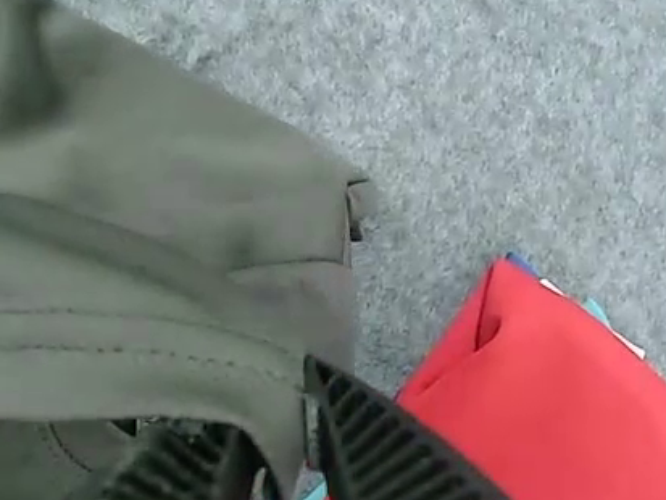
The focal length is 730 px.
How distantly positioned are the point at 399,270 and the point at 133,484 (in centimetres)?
19.8

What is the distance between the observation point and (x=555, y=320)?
0.23 m

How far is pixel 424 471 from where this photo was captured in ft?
0.34

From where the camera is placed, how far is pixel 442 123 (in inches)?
11.60

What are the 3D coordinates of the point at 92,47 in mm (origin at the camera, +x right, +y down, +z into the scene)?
(-68, -57, 212)

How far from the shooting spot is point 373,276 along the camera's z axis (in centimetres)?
28.3

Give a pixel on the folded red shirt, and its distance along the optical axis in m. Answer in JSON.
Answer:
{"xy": [597, 454], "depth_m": 0.238}

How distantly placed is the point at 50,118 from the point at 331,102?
10.4 centimetres

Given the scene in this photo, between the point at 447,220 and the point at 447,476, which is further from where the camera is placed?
the point at 447,220

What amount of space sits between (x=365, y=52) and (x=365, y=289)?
8.9cm

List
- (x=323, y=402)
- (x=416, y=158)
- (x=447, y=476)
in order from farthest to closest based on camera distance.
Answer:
(x=416, y=158), (x=323, y=402), (x=447, y=476)

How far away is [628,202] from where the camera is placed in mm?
343

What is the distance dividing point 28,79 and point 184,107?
4.3cm

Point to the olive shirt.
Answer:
(83, 260)

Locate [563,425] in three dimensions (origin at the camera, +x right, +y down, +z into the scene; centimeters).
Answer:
(7.5, 5.7, 23.6)

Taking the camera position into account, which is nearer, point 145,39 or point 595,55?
point 145,39

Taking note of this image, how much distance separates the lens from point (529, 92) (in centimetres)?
31.4

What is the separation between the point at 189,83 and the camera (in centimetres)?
22.3

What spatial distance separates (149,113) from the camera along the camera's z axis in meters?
0.22
